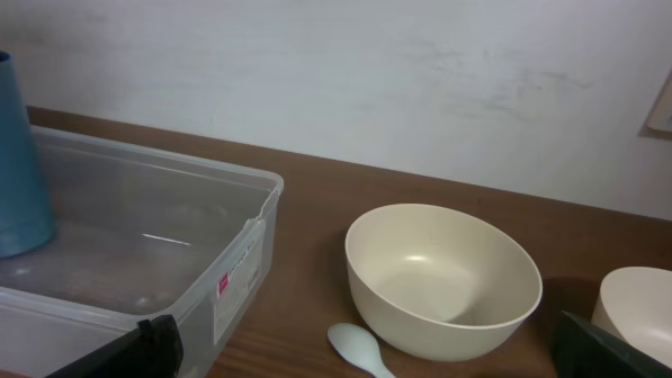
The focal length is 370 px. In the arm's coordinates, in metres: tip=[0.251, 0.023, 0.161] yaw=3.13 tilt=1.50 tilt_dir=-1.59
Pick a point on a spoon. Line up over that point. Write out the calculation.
Spoon: pixel (354, 342)
Where the gripper would land: below the picture
Error right in the picture ≈ 0.017 m
Error up in the picture ≈ 0.136 m
Picture right, in the arm's axes = (cos(yaw), sin(yaw)) = (cos(3.13), sin(3.13)) = (-1.000, 0.012)
Picture up, in the arm's axes = (-sin(yaw), cos(yaw)) = (-0.012, -1.000)
Move = error right * picture right + error up * picture up = 0.017 * (-1.000, 0.012) + 0.136 * (-0.012, -1.000) = (-0.019, -0.136) m
Goal = tip + move = (0.251, 0.023) + (-0.019, -0.136) = (0.232, -0.113) m
Length of the move = sqrt((-0.019)^2 + (-0.136)^2) = 0.137 m
Lined up before the move (within 0.02 m)? 0.137 >= 0.02, so no
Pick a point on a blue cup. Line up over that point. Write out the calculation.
Blue cup: pixel (26, 214)
Where the gripper would land: below the picture
Error right in the picture ≈ -0.291 m
Error up in the picture ≈ 0.217 m
Picture right, in the arm's axes = (cos(yaw), sin(yaw)) = (cos(3.13), sin(3.13)) = (-1.000, 0.012)
Picture up, in the arm's axes = (-sin(yaw), cos(yaw)) = (-0.012, -1.000)
Move = error right * picture right + error up * picture up = -0.291 * (-1.000, 0.012) + 0.217 * (-0.012, -1.000) = (0.288, -0.220) m
Goal = tip + move = (0.251, 0.023) + (0.288, -0.220) = (0.539, -0.197) m
Length of the move = sqrt(0.288^2 + (-0.220)^2) = 0.362 m
Lined up before the move (within 0.02 m)? 0.362 >= 0.02, so no
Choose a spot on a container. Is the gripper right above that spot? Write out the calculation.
Container: pixel (159, 251)
Where the gripper would land: below the picture
Error right in the picture ≈ -0.182 m
Error up in the picture ≈ 0.231 m
Picture right, in the arm's axes = (cos(yaw), sin(yaw)) = (cos(3.13), sin(3.13)) = (-1.000, 0.012)
Picture up, in the arm's axes = (-sin(yaw), cos(yaw)) = (-0.012, -1.000)
Move = error right * picture right + error up * picture up = -0.182 * (-1.000, 0.012) + 0.231 * (-0.012, -1.000) = (0.179, -0.233) m
Goal = tip + move = (0.251, 0.023) + (0.179, -0.233) = (0.430, -0.210) m
Length of the move = sqrt(0.179^2 + (-0.233)^2) = 0.294 m
Lined up (within 0.02 m)? 0.294 >= 0.02, so no
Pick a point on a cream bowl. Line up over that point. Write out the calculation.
Cream bowl: pixel (446, 282)
Where the gripper would land: below the picture
Error right in the picture ≈ 0.113 m
Error up in the picture ≈ 0.226 m
Picture right, in the arm's axes = (cos(yaw), sin(yaw)) = (cos(3.13), sin(3.13)) = (-1.000, 0.012)
Picture up, in the arm's axes = (-sin(yaw), cos(yaw)) = (-0.012, -1.000)
Move = error right * picture right + error up * picture up = 0.113 * (-1.000, 0.012) + 0.226 * (-0.012, -1.000) = (-0.116, -0.225) m
Goal = tip + move = (0.251, 0.023) + (-0.116, -0.225) = (0.135, -0.202) m
Length of the move = sqrt((-0.116)^2 + (-0.225)^2) = 0.253 m
Lined up before the move (within 0.02 m)? 0.253 >= 0.02, so no
